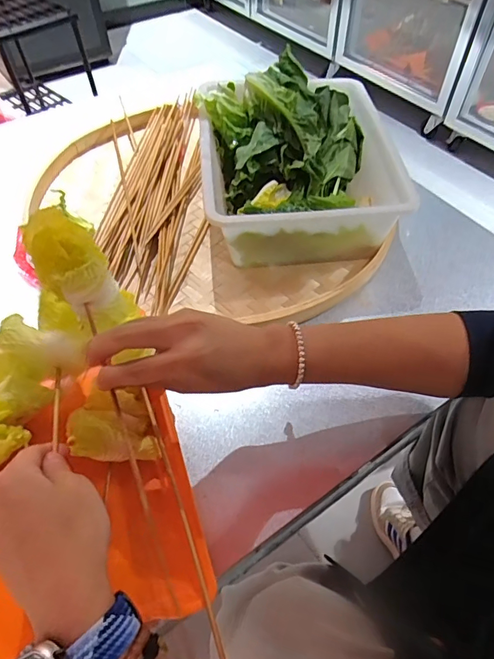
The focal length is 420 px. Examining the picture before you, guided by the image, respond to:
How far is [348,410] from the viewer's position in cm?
42.1

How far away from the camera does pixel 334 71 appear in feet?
6.699

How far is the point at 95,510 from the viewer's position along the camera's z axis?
27.3cm

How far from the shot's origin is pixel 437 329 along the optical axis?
1.113 ft

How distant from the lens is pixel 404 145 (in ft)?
5.843

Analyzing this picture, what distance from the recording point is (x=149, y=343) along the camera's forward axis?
287 millimetres

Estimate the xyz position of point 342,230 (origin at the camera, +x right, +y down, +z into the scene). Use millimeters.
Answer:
(112, -115, 497)

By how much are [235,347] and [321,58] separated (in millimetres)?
2185

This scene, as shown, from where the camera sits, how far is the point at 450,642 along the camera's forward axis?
41.6 cm

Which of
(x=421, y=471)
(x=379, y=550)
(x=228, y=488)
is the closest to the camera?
(x=228, y=488)

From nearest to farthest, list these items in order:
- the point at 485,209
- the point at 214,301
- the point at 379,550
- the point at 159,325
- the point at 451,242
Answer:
the point at 159,325, the point at 214,301, the point at 451,242, the point at 379,550, the point at 485,209

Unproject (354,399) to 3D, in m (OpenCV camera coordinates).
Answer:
(0.111, 0.073, 0.427)

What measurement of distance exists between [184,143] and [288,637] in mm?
690

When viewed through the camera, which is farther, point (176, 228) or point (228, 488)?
point (176, 228)

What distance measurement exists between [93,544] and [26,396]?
0.166m

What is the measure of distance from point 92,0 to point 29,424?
8.044 feet

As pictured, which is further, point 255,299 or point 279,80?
point 279,80

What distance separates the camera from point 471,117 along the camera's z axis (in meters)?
1.556

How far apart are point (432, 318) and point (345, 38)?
78.92 inches

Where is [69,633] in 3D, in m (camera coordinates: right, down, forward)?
(-0.092, 0.158, 0.215)

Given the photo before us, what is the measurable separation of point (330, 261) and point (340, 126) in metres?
0.191

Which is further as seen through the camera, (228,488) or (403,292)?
(403,292)

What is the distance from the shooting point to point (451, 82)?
5.276ft
